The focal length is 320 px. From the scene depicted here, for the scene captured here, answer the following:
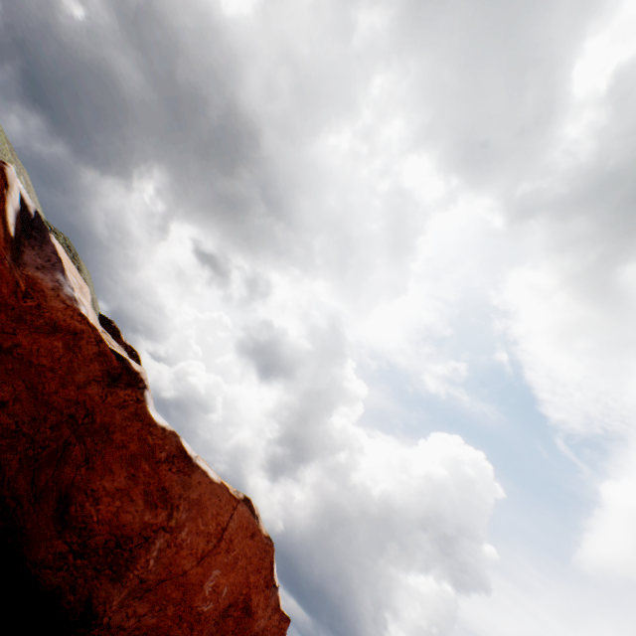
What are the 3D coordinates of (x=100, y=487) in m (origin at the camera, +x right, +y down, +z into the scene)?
(-9.02, 7.04, 13.21)

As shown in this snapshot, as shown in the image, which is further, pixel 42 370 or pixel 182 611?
pixel 182 611

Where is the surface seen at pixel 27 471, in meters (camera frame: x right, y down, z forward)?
(-12.19, 6.44, 13.34)

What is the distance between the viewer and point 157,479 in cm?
1377

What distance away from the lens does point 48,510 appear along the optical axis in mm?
13164

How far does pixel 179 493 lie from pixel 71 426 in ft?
18.1

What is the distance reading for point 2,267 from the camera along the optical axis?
12883 mm

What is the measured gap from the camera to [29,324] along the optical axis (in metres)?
13.2

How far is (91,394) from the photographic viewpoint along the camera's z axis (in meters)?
13.9

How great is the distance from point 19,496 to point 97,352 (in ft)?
21.4

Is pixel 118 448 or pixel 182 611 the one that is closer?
pixel 118 448

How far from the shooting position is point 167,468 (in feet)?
45.5

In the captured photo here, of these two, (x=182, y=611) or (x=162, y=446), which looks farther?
(x=182, y=611)

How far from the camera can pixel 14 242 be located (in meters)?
13.4

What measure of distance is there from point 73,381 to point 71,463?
3.46 metres

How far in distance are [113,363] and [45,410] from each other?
3293 mm

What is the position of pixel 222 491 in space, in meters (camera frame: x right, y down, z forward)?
(-4.68, 8.47, 15.52)

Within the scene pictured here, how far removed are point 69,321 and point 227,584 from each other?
15153 millimetres

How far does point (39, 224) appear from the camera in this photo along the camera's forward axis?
14867mm

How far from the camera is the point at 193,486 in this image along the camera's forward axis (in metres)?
14.2

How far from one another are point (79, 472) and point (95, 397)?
3100 millimetres
